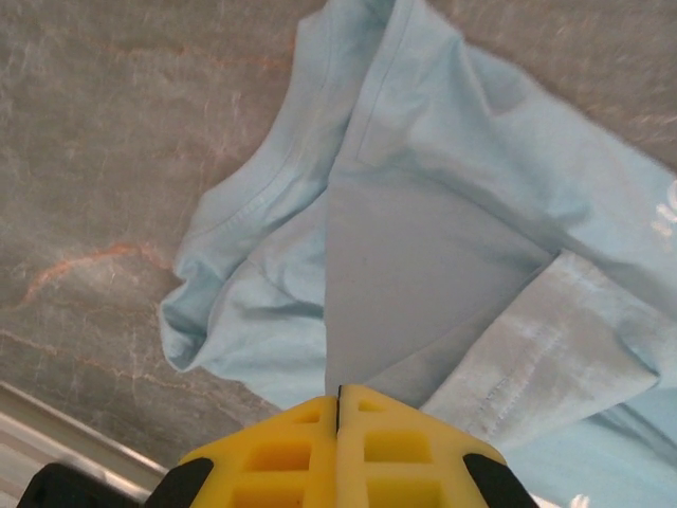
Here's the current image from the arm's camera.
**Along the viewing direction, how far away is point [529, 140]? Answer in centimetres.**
22.9 centimetres

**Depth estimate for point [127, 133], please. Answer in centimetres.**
24.1 centimetres

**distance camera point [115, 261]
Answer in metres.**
0.250 metres

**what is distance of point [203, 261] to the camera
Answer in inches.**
9.3 inches

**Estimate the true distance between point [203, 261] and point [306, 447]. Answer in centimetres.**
18.2 centimetres

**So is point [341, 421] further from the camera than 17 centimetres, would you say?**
no

